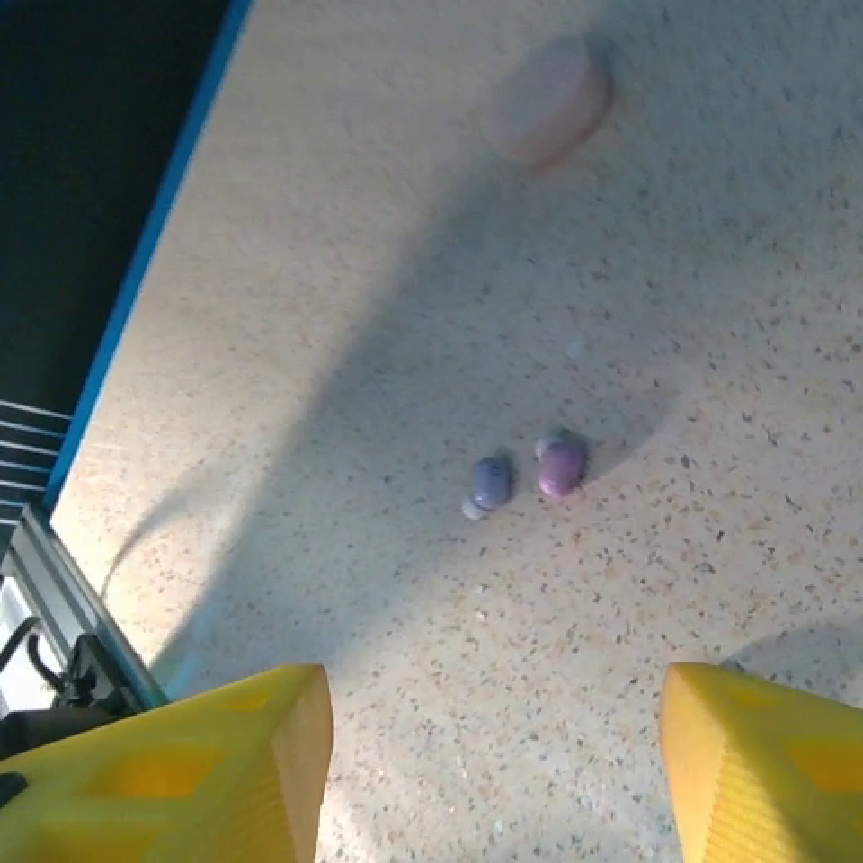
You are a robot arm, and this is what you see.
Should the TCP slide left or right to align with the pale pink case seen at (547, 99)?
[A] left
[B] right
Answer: [B] right
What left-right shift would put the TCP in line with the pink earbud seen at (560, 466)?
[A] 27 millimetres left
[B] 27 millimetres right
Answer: [B] 27 millimetres right
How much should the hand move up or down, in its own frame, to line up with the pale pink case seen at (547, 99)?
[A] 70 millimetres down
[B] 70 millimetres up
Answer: [B] 70 millimetres up
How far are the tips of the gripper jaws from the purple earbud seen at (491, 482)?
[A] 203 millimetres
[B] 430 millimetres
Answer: [A] 203 millimetres
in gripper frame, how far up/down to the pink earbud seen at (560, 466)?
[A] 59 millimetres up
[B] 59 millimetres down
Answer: [B] 59 millimetres down
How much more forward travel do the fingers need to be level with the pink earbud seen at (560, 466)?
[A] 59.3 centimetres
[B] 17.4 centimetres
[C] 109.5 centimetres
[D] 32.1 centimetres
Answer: [B] 17.4 centimetres
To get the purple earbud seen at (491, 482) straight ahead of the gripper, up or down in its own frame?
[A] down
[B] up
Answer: [A] down
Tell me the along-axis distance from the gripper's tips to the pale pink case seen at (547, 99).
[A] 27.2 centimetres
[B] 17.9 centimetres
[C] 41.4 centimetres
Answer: [A] 27.2 centimetres
